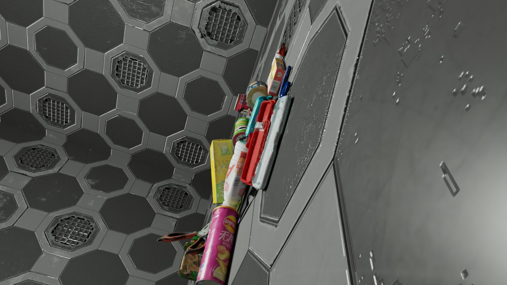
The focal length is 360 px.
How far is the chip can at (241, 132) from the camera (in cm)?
129.3
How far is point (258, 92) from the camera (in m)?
1.09
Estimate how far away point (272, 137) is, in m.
0.78
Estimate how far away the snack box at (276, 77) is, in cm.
104.6
